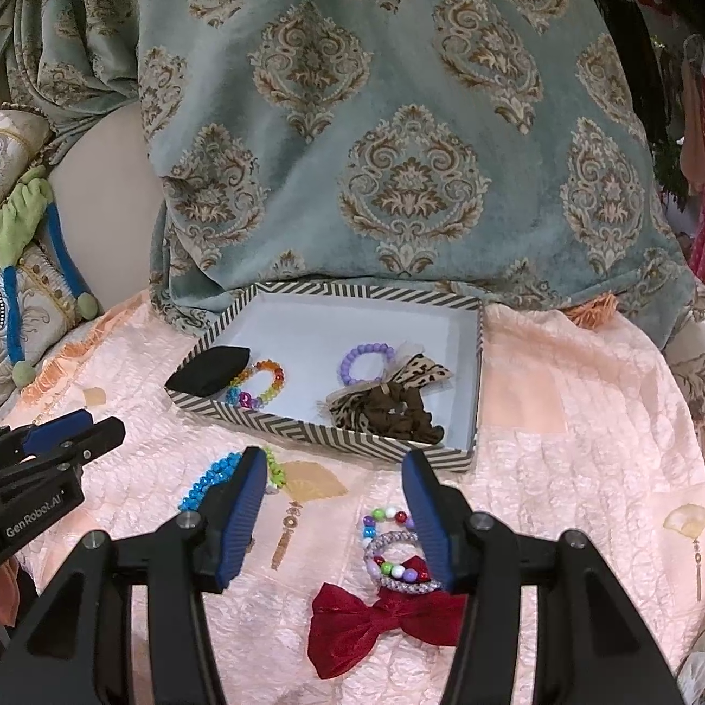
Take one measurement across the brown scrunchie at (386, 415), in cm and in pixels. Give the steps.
Physical size ≈ 6.1 cm
Opposite edges: (365, 403), (431, 419)
Size in the image = √((431 - 365)² + (419 - 403)²) = 68 px
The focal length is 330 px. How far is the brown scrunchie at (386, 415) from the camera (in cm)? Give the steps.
Distance = focal length · physical size / size in the image = 330 · 6.1 / 68 = 29.6 cm
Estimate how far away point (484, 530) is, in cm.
7.1
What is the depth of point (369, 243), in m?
0.428
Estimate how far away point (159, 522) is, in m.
0.248
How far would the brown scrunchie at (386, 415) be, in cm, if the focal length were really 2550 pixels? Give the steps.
Distance = focal length · physical size / size in the image = 2550 · 6.1 / 68 = 228.8 cm
